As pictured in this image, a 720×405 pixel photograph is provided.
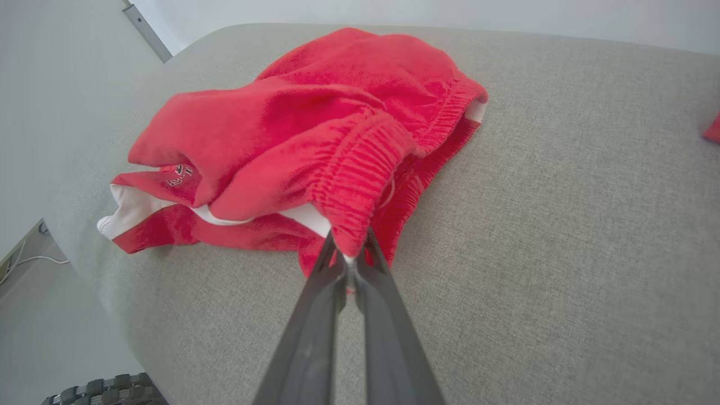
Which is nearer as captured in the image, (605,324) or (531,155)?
(605,324)

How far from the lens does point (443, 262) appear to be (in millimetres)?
164

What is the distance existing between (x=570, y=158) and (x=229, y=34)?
0.494m

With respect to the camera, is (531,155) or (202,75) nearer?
(531,155)

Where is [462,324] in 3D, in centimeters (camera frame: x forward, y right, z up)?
(14.7, 5.3, -5.3)

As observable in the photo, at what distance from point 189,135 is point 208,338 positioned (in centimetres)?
13.3

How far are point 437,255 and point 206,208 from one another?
14.4cm

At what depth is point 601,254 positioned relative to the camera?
14.6 cm

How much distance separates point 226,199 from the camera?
0.482ft

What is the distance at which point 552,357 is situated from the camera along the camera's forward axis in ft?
0.429

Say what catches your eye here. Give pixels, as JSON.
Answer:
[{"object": "gathered elastic waistband", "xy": [360, 169]}]

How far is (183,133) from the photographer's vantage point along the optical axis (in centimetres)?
15.8

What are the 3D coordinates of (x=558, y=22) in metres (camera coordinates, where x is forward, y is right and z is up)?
(0.373, 0.276, 0.284)

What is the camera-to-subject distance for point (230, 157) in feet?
0.486

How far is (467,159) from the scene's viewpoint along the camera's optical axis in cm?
19.6

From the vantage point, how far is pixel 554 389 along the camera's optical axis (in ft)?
0.411

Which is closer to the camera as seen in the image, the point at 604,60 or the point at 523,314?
the point at 523,314

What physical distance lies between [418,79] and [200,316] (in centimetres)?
22.5
